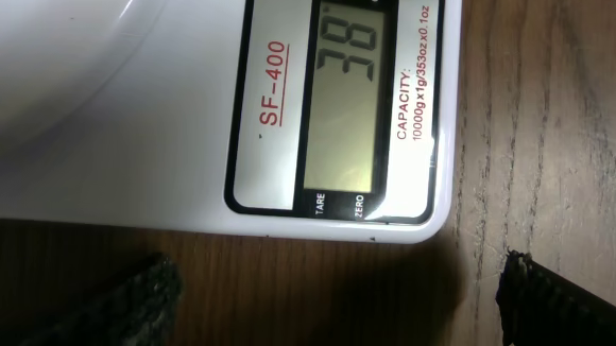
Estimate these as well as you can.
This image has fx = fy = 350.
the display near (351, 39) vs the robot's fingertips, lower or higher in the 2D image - higher
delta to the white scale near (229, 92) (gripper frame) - left by 3 cm; up by 5 cm; forward by 2 cm
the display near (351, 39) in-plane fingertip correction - right by 0 cm; up by 6 cm
